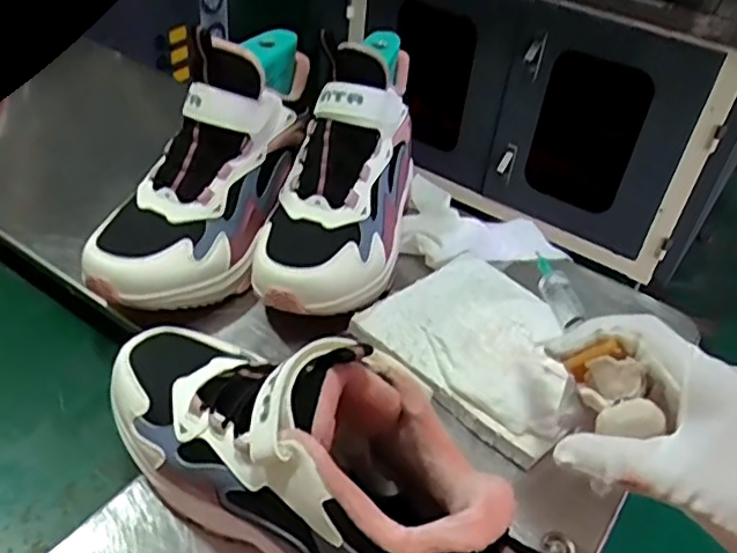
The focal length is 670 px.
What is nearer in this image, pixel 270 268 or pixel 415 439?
pixel 415 439

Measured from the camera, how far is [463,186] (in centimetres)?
185.4

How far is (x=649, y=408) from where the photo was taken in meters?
0.303

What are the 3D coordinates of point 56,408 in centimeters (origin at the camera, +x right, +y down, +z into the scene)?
(-21.6, 9.2, 46.5)

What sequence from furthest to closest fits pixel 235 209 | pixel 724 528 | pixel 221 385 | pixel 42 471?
pixel 235 209, pixel 42 471, pixel 221 385, pixel 724 528

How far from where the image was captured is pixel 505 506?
0.850 ft

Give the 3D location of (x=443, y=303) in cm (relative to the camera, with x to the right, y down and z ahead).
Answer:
(5.6, 2.0, 49.8)

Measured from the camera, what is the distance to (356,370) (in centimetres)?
28.4

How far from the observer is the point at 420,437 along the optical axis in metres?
0.302

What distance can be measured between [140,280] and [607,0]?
1.318 m

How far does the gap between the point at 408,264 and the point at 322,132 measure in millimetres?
134

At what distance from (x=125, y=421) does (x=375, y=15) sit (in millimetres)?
1520

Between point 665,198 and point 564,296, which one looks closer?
point 564,296

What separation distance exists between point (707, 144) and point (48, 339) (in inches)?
51.67

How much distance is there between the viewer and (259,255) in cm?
47.0

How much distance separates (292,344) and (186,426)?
0.158 metres

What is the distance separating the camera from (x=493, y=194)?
5.860 feet

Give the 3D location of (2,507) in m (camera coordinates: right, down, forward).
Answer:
(-0.222, 0.140, 0.409)

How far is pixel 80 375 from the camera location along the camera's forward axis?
0.488m

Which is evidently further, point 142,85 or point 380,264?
point 142,85

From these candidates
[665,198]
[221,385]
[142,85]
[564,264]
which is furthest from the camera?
[665,198]

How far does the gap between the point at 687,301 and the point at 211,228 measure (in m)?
1.698

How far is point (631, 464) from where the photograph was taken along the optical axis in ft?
0.950
